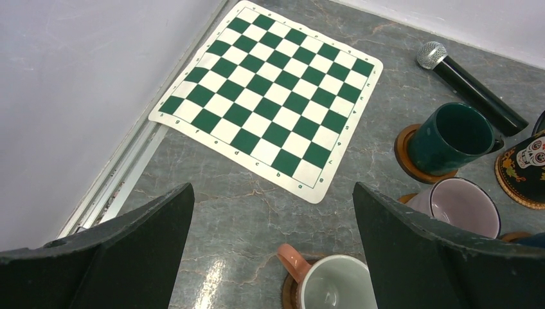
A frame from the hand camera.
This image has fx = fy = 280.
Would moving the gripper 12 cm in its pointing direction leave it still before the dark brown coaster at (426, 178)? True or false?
True
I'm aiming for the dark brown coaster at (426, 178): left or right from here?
Right
